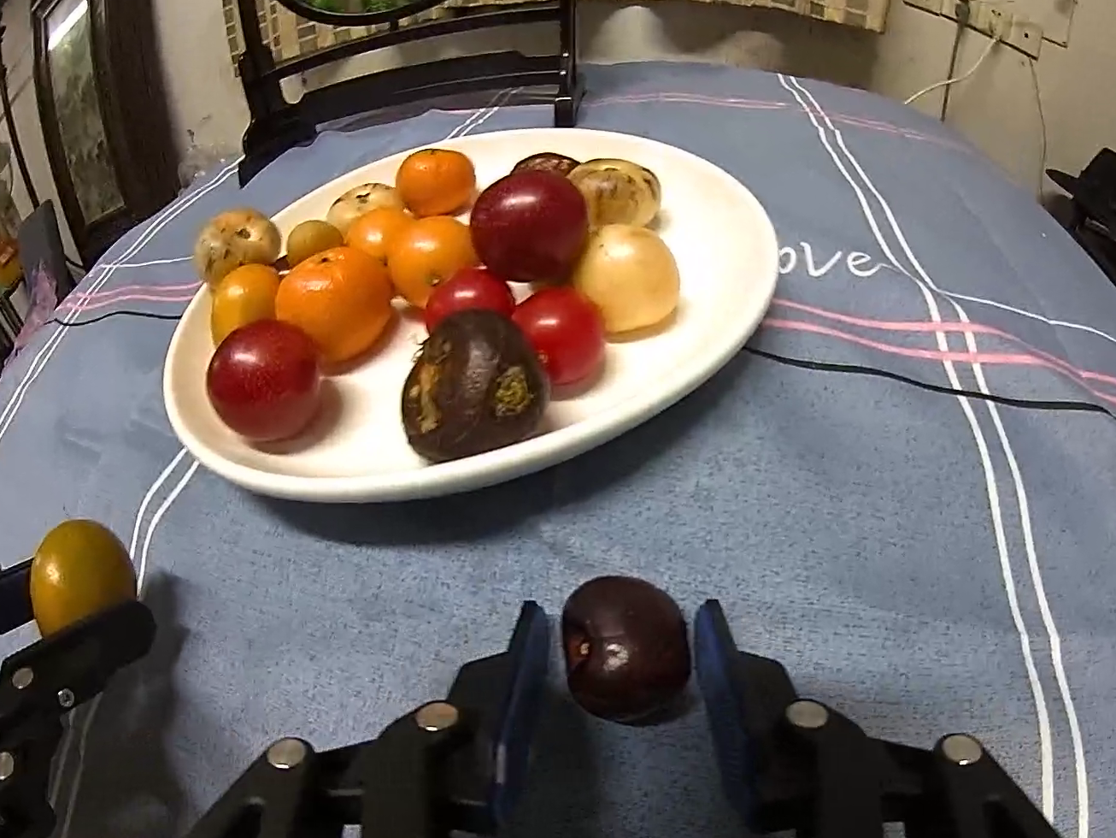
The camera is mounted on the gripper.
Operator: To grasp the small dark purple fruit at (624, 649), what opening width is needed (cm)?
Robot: ~2.7 centimetres
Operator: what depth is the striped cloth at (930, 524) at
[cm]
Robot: ~14.1 centimetres
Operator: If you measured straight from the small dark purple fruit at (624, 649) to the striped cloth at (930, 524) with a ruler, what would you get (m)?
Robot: ~0.102 metres
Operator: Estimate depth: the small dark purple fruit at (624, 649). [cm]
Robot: ~10.4 centimetres
